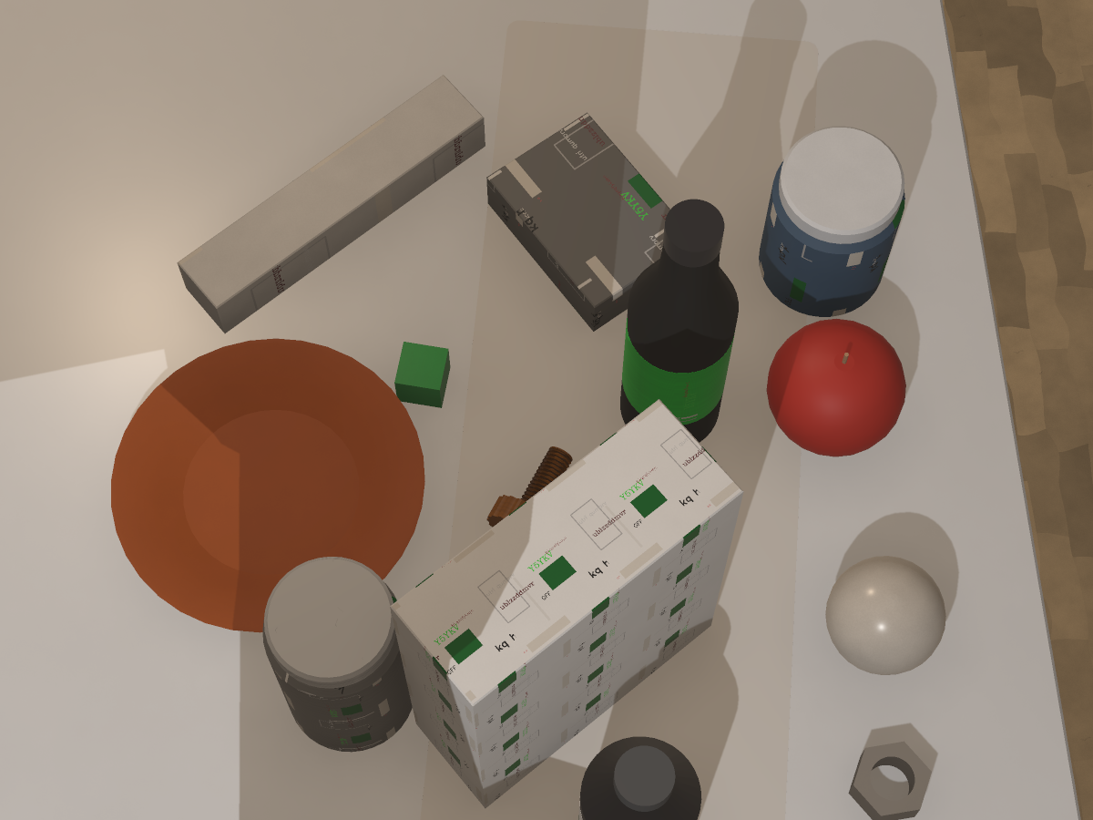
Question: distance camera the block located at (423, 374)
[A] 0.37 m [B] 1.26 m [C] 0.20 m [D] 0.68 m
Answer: B

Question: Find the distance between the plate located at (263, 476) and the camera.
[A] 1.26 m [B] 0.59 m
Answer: A

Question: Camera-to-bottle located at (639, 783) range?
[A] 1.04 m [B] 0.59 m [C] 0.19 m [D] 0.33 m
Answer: A

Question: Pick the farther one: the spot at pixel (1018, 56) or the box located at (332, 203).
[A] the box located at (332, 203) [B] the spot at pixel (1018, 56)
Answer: B

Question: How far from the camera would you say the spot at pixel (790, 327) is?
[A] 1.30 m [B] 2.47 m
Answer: A

